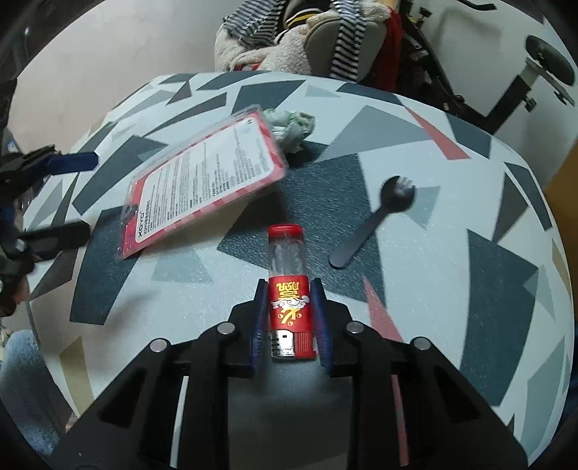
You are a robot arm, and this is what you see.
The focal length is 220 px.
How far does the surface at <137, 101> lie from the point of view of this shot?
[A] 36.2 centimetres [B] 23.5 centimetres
[A] 36.2 centimetres

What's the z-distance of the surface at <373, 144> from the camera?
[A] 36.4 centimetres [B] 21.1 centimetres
[B] 21.1 centimetres

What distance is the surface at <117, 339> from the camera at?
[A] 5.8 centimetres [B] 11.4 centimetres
[B] 11.4 centimetres

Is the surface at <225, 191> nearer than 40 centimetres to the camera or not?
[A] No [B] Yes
[B] Yes

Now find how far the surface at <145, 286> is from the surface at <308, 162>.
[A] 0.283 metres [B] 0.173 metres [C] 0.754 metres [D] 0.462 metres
[B] 0.173 metres

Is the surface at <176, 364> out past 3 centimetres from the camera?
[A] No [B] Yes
[B] Yes

